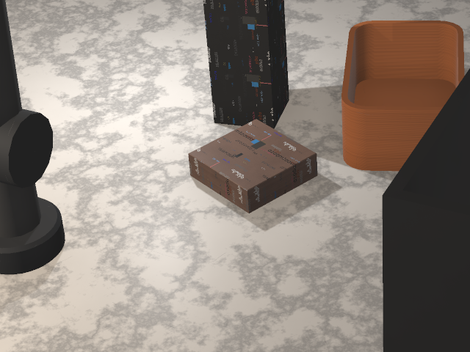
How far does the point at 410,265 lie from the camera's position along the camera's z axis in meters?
1.11

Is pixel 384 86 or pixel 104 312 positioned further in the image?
pixel 384 86

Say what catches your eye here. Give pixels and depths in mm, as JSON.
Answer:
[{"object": "bin", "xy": [396, 80], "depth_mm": 1653}]

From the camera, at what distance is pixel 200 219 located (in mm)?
1447

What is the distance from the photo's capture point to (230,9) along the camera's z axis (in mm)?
1507

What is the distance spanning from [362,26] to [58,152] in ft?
1.29

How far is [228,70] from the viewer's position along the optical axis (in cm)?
155.6

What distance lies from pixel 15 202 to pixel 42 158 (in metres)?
0.05

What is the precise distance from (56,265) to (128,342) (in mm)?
152

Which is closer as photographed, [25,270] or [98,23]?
[25,270]

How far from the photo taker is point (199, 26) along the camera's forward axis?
5.933ft

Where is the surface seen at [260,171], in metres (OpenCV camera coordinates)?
(0.028, -0.004, 1.458)

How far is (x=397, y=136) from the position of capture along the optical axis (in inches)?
57.89

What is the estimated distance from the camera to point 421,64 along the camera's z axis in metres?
1.64

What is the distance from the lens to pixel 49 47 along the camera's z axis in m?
1.79

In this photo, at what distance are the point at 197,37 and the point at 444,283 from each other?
76.3 centimetres

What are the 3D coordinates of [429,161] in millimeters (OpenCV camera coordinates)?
(166, -12, 1142)

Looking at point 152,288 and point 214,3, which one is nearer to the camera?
point 152,288
